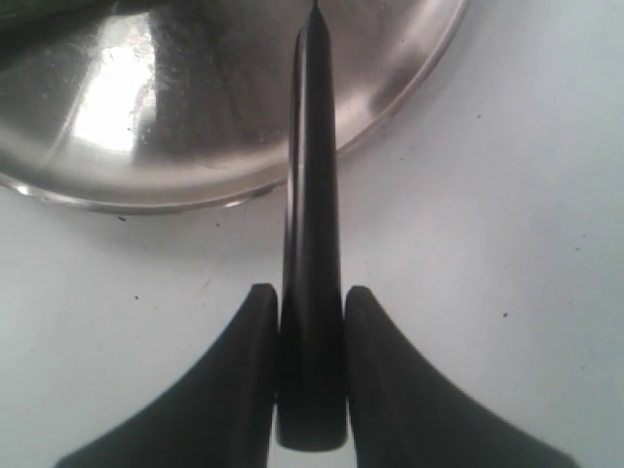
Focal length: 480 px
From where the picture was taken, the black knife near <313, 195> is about 13.9 cm away.
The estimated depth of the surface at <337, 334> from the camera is 11.9 cm.
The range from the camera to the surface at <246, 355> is 8.9 cm.
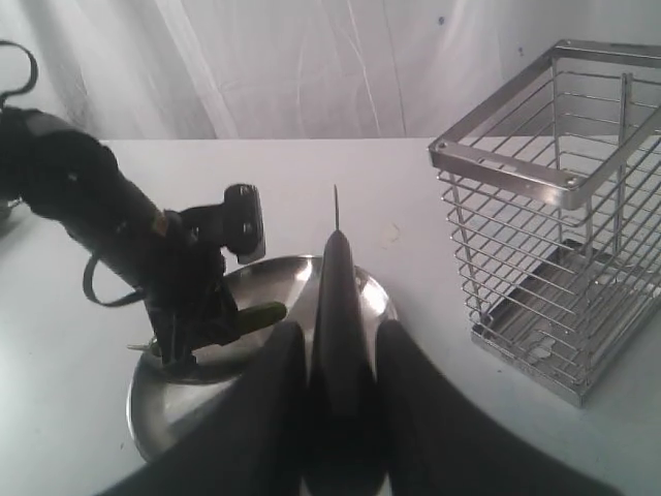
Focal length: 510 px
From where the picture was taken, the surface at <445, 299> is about 53.0 cm away.
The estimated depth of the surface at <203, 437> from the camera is 7.2 cm.
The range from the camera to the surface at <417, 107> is 84.0 cm.
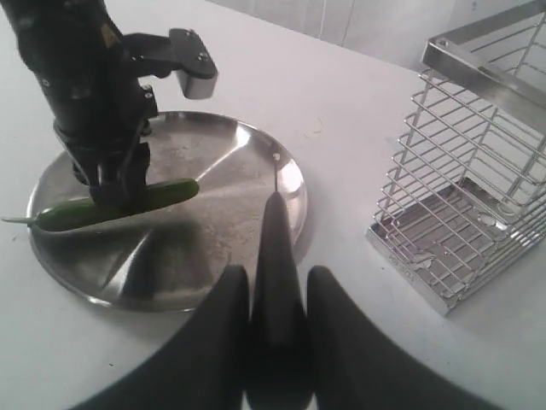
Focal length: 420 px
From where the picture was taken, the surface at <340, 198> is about 48.0 cm away.
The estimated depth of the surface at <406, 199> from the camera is 47.7 cm.
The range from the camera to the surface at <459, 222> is 46.1 cm.
